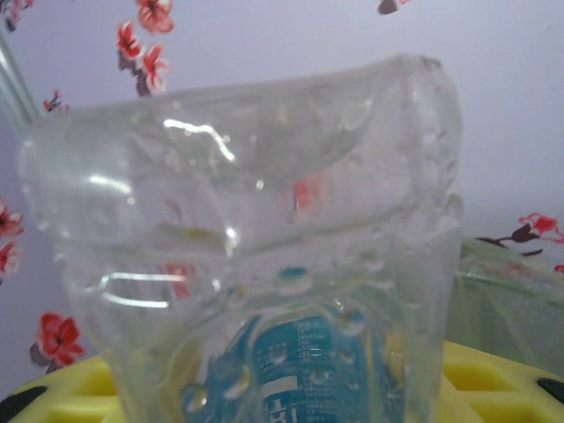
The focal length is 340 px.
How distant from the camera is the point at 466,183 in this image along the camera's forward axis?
0.29 m

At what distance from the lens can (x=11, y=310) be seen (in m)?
0.57

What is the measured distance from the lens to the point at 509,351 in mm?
278

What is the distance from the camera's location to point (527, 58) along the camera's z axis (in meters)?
0.24

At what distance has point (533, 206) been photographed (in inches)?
10.74

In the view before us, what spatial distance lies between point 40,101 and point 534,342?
0.72 m

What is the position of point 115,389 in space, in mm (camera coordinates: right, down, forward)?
(-33, 34, 65)

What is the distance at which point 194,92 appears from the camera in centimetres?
39.9

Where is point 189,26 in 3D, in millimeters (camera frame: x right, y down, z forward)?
(-103, -201, 369)

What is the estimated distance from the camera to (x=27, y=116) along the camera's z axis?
1.894ft

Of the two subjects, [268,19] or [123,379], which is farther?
[268,19]

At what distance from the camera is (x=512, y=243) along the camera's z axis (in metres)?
0.29

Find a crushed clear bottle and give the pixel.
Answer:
(264, 265)

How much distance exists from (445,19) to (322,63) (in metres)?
0.10

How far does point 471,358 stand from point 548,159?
0.835ft

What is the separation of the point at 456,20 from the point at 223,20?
21.9 centimetres

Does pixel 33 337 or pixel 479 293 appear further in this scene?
pixel 33 337

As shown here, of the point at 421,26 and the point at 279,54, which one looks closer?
the point at 421,26
